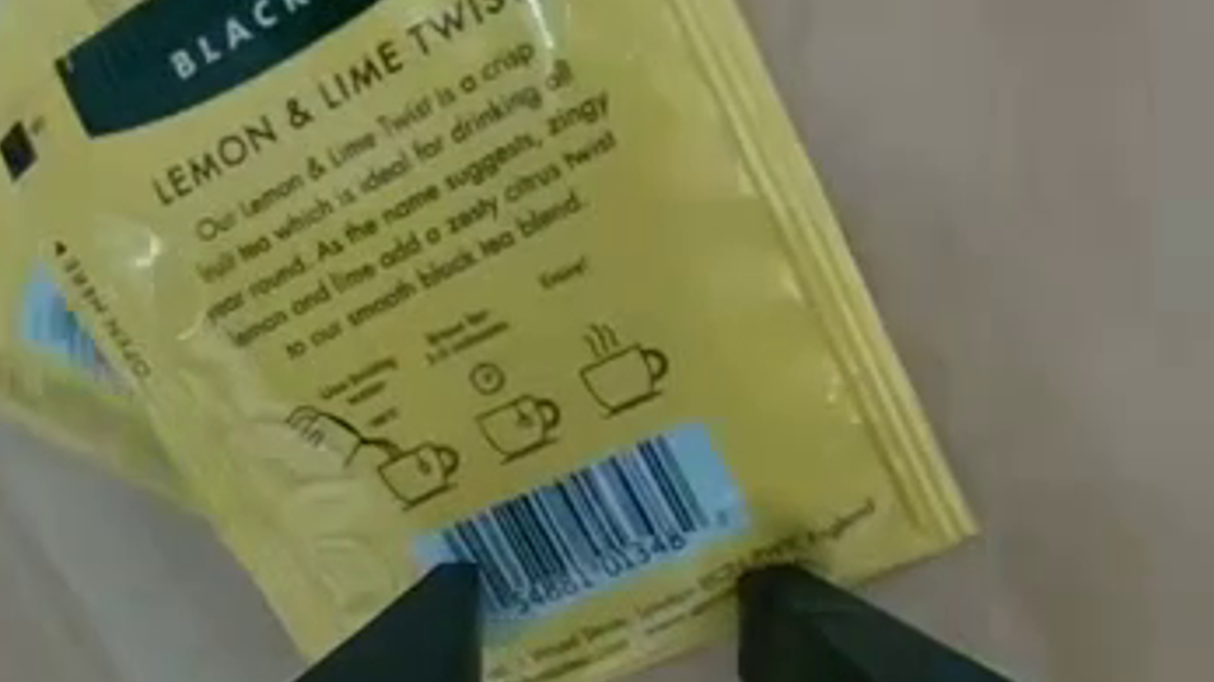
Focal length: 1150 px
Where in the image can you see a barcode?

column 596, row 522

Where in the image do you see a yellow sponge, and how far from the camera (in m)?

Not in this picture

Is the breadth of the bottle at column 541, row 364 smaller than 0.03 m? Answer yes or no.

Not found

